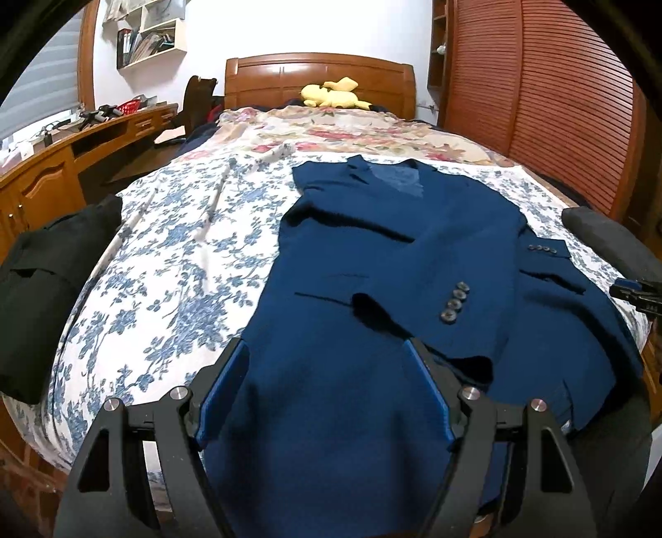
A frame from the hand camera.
<question>Locate the yellow plush toy and estimate the distance from the camera (centimeters).</question>
<answer><331, 95>, 136.4 centimetres</answer>
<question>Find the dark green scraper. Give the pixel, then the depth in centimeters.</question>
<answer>no dark green scraper in this image</answer>
<question>Locate a floral bedsheet with one point.</question>
<answer><174, 265></answer>
<question>Where in the image can you see a navy blue suit jacket?</question>
<answer><372, 282></answer>
